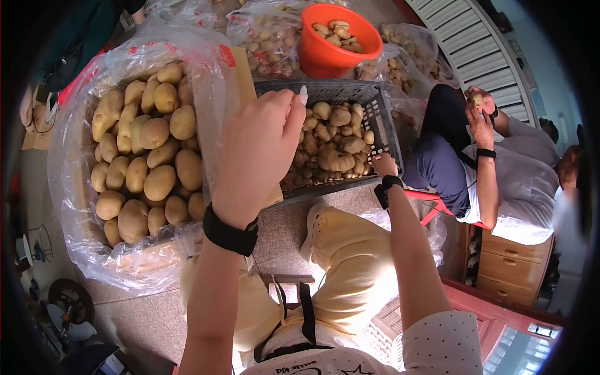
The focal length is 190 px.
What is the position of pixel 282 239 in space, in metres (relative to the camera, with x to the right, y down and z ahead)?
(-0.064, 0.169, 0.768)

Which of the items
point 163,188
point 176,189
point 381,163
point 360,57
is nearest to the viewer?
point 163,188

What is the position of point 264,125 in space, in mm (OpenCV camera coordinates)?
(-30, -63, 158)

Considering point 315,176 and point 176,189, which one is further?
point 315,176

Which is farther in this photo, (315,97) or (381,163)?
(315,97)

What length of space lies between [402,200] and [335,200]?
0.469 metres

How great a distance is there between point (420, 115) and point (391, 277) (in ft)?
2.921

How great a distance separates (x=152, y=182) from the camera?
0.802ft

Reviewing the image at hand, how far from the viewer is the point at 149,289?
0.271m

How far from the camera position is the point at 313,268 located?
31.65 inches

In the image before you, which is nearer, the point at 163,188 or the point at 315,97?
the point at 163,188

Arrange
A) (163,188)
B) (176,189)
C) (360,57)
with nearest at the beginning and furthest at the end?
(163,188) < (176,189) < (360,57)

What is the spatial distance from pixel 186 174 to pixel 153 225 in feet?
0.346

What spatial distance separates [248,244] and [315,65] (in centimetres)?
81.5

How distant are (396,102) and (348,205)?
56.6 centimetres

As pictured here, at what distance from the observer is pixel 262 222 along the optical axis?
73.9 centimetres

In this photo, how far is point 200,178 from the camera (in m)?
0.280

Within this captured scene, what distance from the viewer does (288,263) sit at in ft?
2.540

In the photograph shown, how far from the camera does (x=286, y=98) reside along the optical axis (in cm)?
17.5

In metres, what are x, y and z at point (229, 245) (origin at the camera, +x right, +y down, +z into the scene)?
(-0.062, 0.043, 0.163)

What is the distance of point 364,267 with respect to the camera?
1.145 ft

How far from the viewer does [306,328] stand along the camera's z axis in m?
0.373

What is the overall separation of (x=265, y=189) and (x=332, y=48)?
63.5 cm
